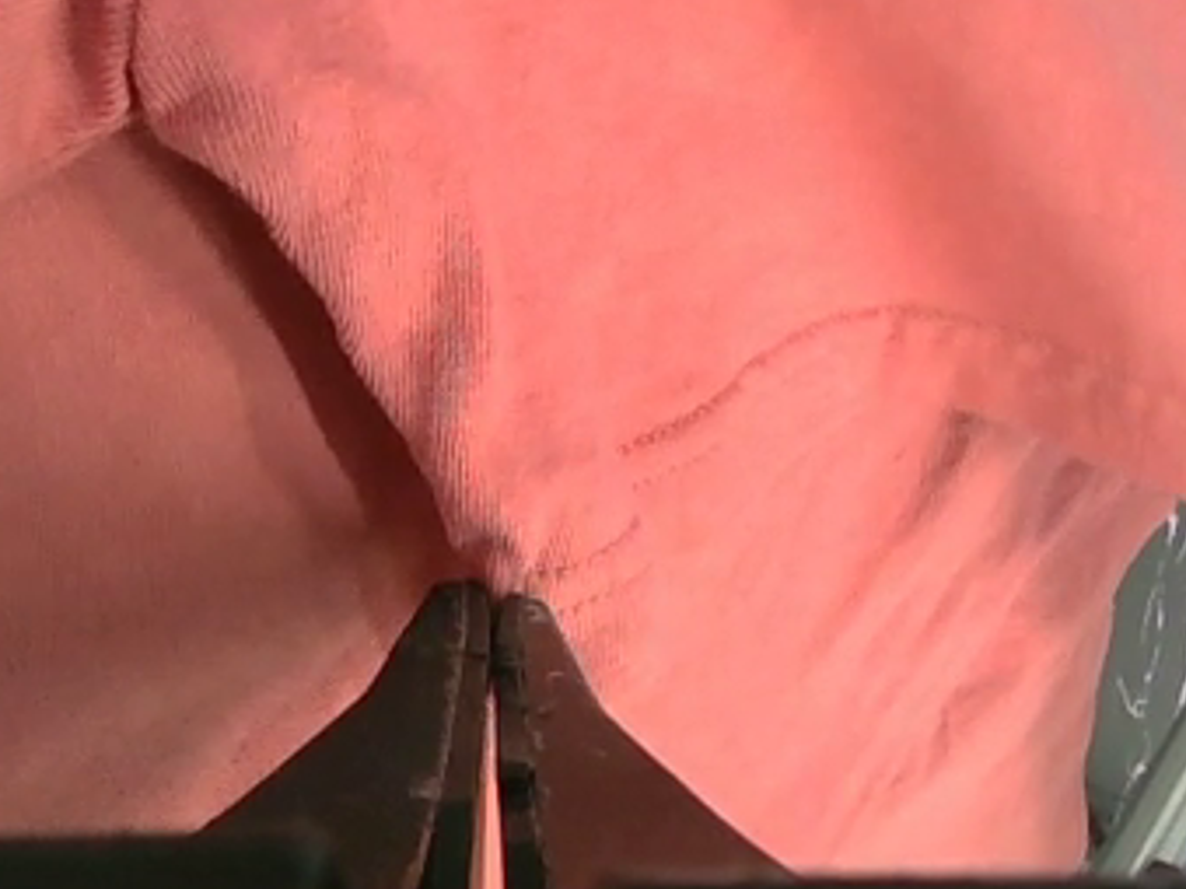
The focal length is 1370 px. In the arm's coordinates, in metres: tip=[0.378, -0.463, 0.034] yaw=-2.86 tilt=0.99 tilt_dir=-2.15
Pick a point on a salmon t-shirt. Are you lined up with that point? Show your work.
Salmon t-shirt: pixel (113, 141)
Where the gripper would land if lowered straight down: (413, 596)
Gap right in the image ≈ -0.036 m
Gap up in the image ≈ 0.053 m
Image right, in the arm's axes = (cos(yaw), sin(yaw)) = (cos(-2.86), sin(-2.86)) = (-0.961, -0.278)
Image up, in the arm's axes = (-sin(yaw), cos(yaw)) = (0.278, -0.961)
Move = gap right × image right + gap up × image up = -0.036 × (-0.961, -0.278) + 0.053 × (0.278, -0.961) = (0.049, -0.041) m
New position = tip + move = (0.378, -0.463) + (0.049, -0.041) = (0.427, -0.504) m
Length of the move = √(0.049² + (-0.041)²) = 0.064 m
Lined up (within 0.02 m)? 0.064 ≥ 0.02, so no
